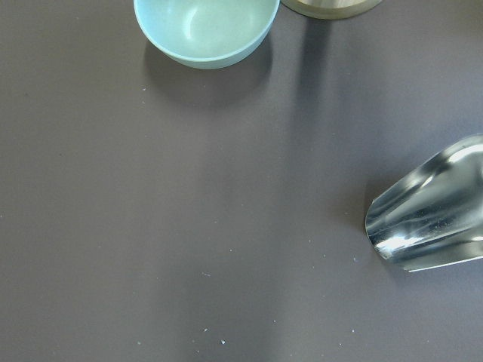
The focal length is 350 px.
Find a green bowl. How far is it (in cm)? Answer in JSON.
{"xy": [205, 34], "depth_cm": 36.3}
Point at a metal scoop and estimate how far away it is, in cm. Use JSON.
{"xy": [425, 222], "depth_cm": 30.2}
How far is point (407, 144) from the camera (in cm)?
33.4
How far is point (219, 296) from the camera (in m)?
0.33
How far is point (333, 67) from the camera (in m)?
0.35
